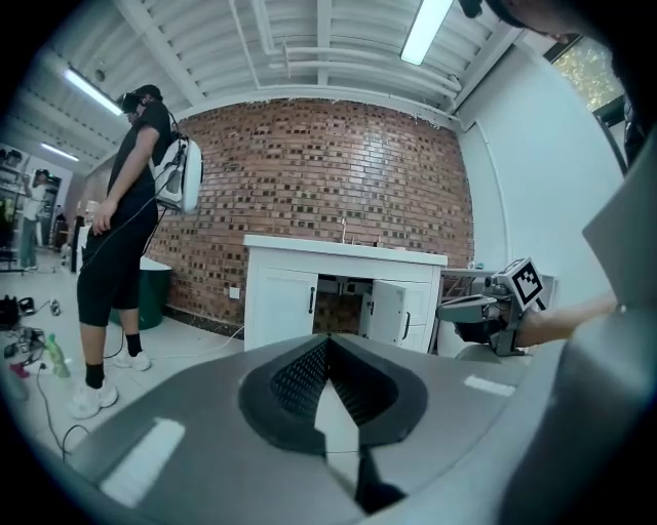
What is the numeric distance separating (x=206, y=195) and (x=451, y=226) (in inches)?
92.84

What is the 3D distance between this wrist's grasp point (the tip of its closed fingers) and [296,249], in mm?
601

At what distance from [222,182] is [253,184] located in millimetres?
330

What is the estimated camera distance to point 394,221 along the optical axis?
1.237 meters

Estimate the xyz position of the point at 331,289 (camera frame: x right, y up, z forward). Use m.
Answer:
(0.013, -0.180, 0.990)

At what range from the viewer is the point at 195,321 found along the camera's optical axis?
112.7 centimetres

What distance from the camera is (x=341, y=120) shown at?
1243mm

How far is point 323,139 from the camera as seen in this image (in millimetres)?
1224

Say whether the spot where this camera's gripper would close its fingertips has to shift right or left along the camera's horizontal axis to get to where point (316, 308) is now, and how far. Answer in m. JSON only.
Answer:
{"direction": "left", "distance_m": 0.104}

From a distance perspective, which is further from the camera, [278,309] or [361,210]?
[361,210]

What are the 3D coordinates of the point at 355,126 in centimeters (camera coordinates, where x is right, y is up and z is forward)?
(26.6, 136.0, 124.9)

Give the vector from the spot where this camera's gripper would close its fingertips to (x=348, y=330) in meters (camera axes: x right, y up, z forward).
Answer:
(0.147, -0.497, 1.060)

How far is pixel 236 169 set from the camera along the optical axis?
46.24 inches

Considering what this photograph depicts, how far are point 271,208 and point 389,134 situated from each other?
1399mm

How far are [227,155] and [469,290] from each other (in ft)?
8.660

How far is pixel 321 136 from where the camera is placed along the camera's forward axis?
4.015 ft

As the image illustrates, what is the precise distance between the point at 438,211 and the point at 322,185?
1.119 meters

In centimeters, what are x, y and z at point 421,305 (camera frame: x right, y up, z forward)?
(48.0, -22.5, 72.2)

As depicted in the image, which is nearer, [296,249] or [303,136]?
[296,249]

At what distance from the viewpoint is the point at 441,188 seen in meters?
1.283

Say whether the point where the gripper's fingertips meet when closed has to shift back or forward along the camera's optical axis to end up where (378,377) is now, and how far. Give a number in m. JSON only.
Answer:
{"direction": "back", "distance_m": 0.047}

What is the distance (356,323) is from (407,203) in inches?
44.24

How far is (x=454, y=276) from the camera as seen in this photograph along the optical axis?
113.0 cm

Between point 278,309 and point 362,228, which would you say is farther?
point 362,228

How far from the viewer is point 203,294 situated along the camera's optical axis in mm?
1148
